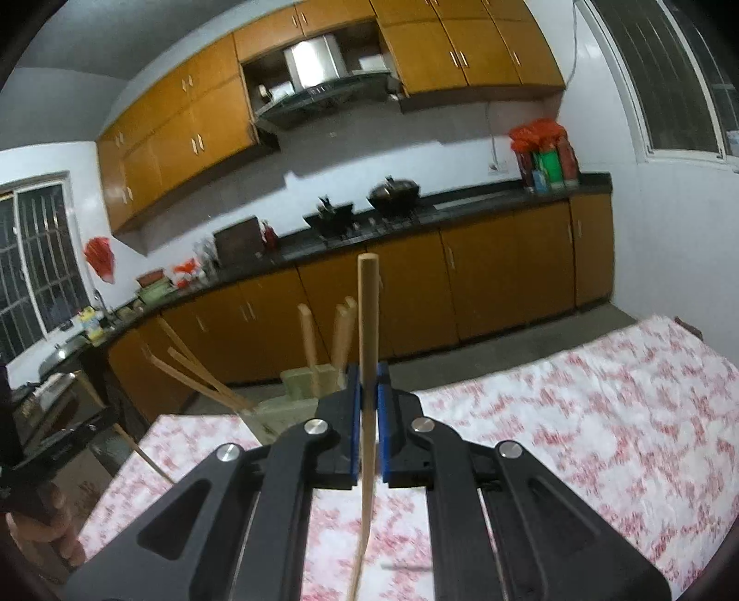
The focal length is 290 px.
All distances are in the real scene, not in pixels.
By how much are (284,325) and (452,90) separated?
5.655 ft

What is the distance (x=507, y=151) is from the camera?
1645 millimetres

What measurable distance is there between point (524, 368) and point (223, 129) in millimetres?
1919

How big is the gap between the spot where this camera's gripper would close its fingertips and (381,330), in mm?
1446

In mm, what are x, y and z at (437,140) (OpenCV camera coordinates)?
(472, -1094, 1674)

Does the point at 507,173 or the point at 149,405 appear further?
the point at 507,173

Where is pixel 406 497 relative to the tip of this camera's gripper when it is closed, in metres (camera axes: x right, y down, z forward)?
(0.045, 0.198, 0.150)

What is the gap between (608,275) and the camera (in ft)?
4.391

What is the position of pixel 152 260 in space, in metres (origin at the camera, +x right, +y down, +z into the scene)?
(-2.047, -0.386, 2.114)

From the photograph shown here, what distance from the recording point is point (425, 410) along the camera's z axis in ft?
1.366

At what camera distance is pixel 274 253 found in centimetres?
178.0

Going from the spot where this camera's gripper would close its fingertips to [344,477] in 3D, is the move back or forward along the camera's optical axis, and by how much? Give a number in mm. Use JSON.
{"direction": "back", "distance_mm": 67}

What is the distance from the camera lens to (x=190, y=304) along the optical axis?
1.592m

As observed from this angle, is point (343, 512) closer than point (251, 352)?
Yes

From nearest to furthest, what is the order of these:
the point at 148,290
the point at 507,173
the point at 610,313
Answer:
the point at 610,313 < the point at 507,173 < the point at 148,290

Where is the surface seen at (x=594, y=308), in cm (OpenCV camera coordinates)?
(151.7, 4.7, 145.8)

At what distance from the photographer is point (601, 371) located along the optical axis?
34.3 centimetres

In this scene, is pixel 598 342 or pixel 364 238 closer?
pixel 598 342

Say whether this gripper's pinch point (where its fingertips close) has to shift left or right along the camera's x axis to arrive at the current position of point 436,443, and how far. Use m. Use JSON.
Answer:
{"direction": "right", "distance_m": 0.018}

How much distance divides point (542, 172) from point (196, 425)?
2.095 m

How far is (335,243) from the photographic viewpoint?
1.449 meters

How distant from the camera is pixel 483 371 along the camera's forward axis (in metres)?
1.361

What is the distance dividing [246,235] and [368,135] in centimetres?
113.1

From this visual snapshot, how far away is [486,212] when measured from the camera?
4.258 ft

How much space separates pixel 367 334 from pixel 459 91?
1849 mm

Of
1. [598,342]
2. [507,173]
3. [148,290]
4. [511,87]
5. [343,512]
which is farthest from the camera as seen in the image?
[148,290]

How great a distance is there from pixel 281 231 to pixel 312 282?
71.3 cm
